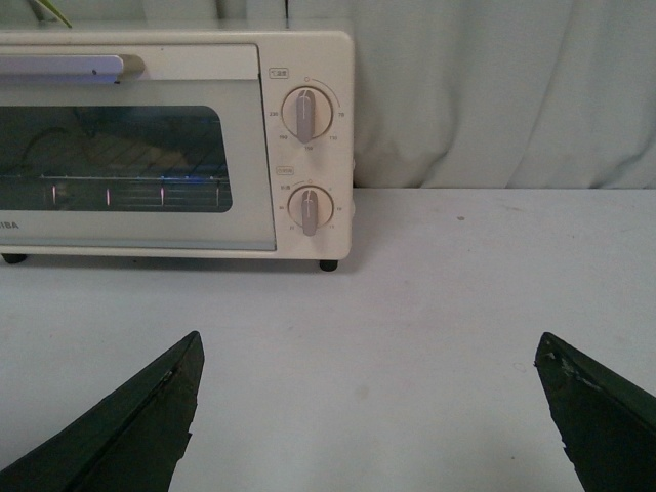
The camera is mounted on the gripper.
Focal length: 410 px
farther from camera: pixel column 439, row 25 than pixel column 347, row 134?
Options: Yes | No
Yes
Let me know the depth of pixel column 43, row 52.
Options: 16.6 centimetres | 27.1 centimetres
27.1 centimetres
What depth would a depth sensor at the camera report for pixel column 317, row 77?
Options: 27.4 centimetres | 50.2 centimetres
27.4 centimetres
Estimate how far from the lens pixel column 316, row 174 is.
Options: 11.4 centimetres | 18.8 centimetres | 31.0 centimetres | 6.9 centimetres
31.0 centimetres
Please report the distance between the lens and pixel column 520, row 65.
Options: 121.8 centimetres | 44.7 centimetres | 73.8 centimetres | 27.1 centimetres
44.7 centimetres
Using depth, how far is pixel column 269, row 142 from pixel column 316, row 174?
Options: 2.1 centimetres | 4.2 centimetres | 17.1 centimetres | 8.5 centimetres
4.2 centimetres
